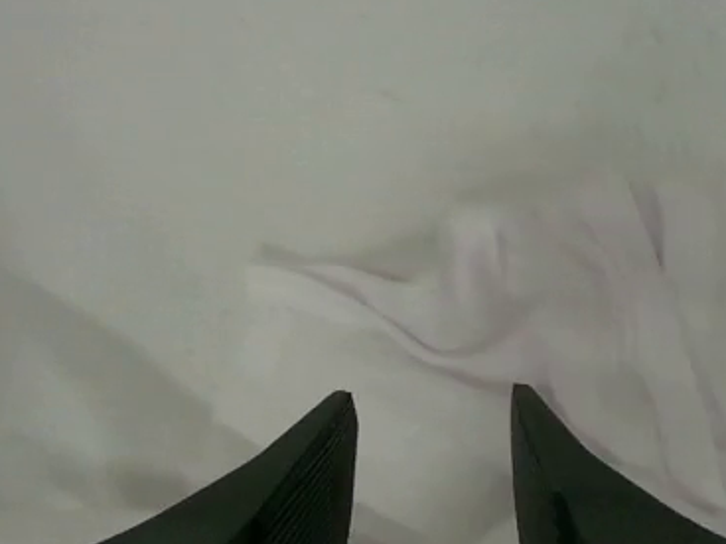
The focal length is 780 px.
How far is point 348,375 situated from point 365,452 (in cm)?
2.9

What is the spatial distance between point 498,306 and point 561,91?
0.071m

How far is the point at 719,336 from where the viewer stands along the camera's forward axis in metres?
0.209

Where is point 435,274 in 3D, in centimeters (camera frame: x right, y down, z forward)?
(2.5, 0.1, 26.5)

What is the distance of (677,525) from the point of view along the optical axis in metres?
0.078

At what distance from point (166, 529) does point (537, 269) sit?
0.579ft

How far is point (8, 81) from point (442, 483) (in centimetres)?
29.8

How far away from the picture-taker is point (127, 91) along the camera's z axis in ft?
1.166

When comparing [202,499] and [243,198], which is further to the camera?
[243,198]

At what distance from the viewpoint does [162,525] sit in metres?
0.086

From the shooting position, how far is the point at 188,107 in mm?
333

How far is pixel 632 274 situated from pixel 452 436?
0.085 metres

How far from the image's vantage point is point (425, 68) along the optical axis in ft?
0.865

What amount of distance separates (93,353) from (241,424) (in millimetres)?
98

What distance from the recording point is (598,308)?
231 millimetres

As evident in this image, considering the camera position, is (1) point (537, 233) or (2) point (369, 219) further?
(2) point (369, 219)

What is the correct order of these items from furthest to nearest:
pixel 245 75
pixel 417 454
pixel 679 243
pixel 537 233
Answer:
pixel 245 75 → pixel 417 454 → pixel 537 233 → pixel 679 243

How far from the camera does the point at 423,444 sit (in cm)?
27.2

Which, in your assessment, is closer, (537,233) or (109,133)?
(537,233)

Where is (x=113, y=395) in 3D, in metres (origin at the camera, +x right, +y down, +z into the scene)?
(-0.115, 0.058, 0.375)

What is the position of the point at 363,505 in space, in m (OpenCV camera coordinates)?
(0.001, 0.088, 0.289)

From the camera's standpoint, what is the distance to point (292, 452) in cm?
11.1

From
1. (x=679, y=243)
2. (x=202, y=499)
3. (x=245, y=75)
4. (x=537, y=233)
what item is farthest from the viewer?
(x=245, y=75)
